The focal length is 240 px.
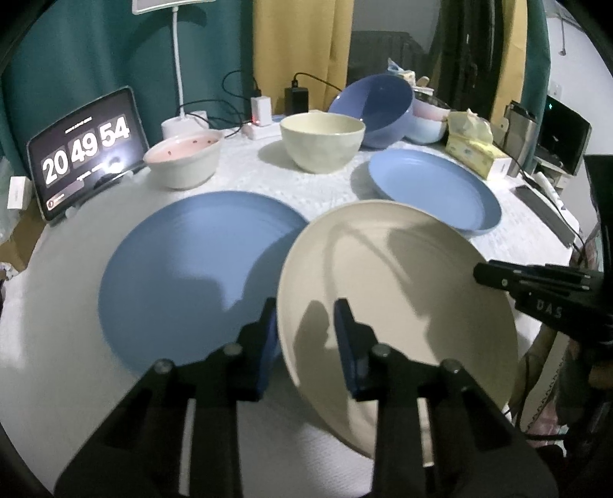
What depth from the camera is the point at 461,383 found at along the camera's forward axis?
5.5 centimetres

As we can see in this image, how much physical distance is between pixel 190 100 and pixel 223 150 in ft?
0.48

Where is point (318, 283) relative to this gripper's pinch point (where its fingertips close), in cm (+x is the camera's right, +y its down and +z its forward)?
(0.9, -1.1, 2.2)

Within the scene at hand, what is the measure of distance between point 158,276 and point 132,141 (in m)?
0.31

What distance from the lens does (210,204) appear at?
0.23 metres

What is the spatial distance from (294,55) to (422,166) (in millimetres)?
342

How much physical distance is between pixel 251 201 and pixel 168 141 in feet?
0.68

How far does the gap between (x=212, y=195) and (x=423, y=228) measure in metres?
0.21

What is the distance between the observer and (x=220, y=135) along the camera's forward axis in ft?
0.96

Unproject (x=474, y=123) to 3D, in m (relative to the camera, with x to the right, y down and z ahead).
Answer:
(0.314, -0.229, 0.304)

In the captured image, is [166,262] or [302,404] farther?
[166,262]

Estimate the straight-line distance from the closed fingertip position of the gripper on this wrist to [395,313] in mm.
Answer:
71

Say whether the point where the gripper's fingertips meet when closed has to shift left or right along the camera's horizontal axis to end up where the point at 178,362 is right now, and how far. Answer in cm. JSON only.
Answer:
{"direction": "left", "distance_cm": 8.5}

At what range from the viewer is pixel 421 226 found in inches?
7.46

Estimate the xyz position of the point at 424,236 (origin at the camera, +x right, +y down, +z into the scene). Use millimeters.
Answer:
(106, -10, 189)

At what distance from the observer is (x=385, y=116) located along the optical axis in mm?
368

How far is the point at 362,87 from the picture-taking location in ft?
1.23

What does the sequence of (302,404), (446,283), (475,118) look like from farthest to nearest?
(475,118), (446,283), (302,404)

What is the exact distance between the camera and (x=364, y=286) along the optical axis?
165mm

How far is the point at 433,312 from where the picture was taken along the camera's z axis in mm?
156

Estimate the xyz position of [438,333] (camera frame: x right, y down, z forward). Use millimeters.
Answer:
(98, 63, 144)

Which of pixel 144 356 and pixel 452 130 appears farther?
pixel 452 130

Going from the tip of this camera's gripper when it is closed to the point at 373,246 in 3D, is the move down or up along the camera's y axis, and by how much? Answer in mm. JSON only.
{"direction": "up", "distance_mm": 35}

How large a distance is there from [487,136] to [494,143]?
6.7 cm

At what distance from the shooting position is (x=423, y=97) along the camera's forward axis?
1.244 feet

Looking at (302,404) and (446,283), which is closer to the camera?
(302,404)

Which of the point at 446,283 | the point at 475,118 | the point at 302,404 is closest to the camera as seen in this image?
the point at 302,404
